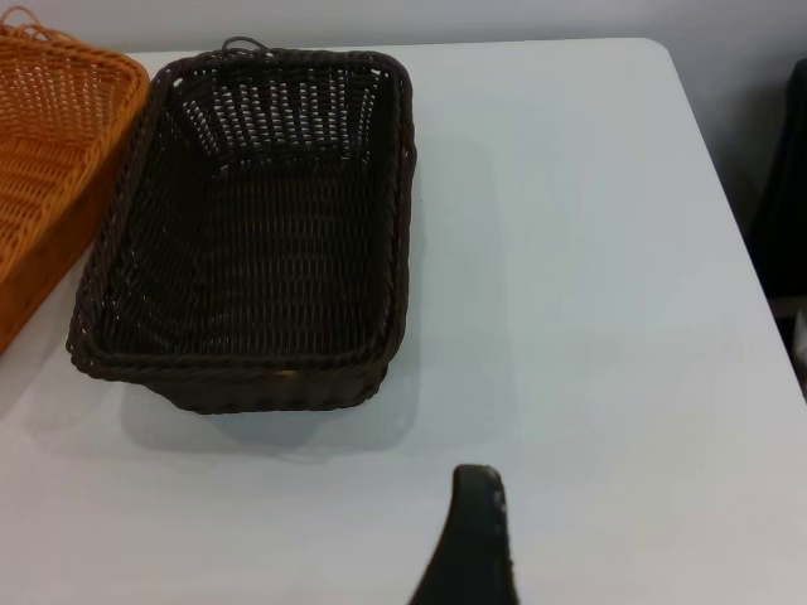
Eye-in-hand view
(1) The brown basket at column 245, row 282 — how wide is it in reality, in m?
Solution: 0.213 metres.
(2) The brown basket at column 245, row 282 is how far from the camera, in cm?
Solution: 59.9 centimetres.
